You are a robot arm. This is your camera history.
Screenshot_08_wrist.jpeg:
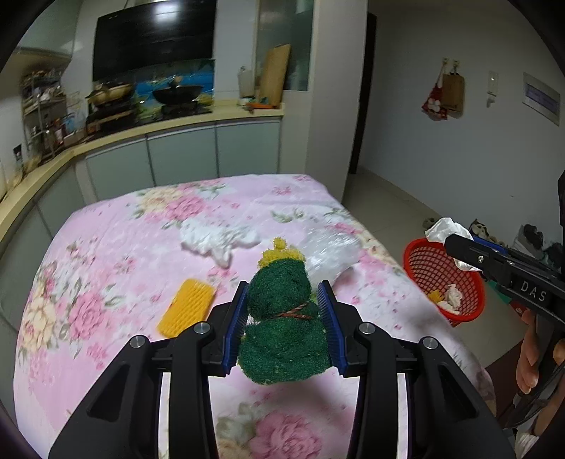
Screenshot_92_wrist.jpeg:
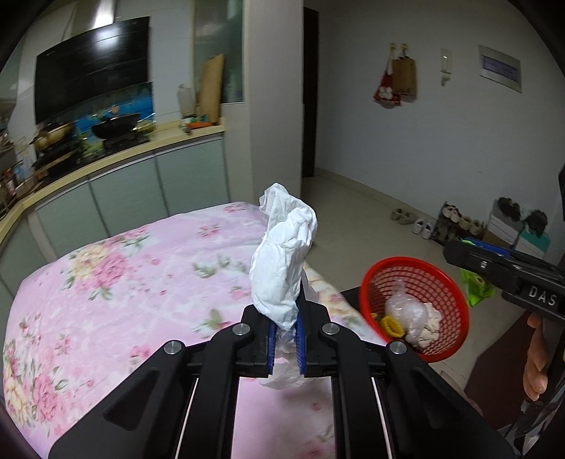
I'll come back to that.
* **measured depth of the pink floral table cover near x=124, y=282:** 10.8 in.
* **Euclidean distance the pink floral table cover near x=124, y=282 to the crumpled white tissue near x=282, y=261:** 12.7 in.
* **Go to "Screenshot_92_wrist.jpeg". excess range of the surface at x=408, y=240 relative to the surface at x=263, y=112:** 24.3 in.
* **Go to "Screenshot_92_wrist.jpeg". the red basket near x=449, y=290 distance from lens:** 11.8 in.
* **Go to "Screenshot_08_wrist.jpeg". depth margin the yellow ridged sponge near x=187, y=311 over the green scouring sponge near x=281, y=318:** 4.8 in.
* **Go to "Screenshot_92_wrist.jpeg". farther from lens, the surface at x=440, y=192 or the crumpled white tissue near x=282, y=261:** The surface at x=440, y=192.
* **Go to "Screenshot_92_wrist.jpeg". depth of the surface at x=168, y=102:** 45.9 in.
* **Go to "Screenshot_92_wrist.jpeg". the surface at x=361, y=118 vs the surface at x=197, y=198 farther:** The surface at x=361, y=118.
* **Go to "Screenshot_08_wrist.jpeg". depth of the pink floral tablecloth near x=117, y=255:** 11.1 in.
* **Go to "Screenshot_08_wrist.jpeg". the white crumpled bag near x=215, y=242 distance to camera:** 11.0 in.
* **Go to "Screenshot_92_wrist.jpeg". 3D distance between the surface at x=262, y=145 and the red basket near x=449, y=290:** 35.6 in.
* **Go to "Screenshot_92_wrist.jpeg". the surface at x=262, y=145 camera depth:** 36.9 in.
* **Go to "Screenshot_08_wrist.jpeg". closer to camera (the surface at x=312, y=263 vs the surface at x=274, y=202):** The surface at x=312, y=263.
